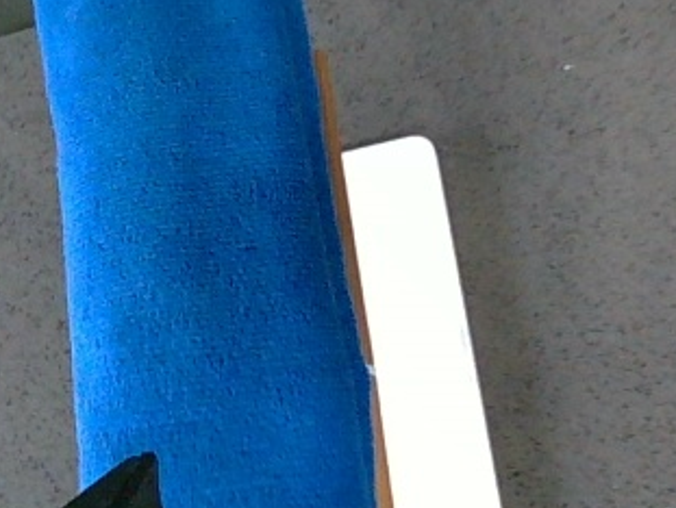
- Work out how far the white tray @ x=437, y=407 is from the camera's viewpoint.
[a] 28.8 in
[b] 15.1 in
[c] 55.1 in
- [b]
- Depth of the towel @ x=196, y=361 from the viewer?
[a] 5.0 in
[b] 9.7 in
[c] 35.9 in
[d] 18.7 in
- [b]
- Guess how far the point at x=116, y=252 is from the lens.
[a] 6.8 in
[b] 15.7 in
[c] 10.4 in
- [c]
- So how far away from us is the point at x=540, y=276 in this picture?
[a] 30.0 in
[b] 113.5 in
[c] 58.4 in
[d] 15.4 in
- [d]
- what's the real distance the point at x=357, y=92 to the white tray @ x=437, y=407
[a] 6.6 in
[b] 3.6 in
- [a]
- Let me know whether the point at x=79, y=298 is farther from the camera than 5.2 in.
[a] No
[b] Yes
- [b]
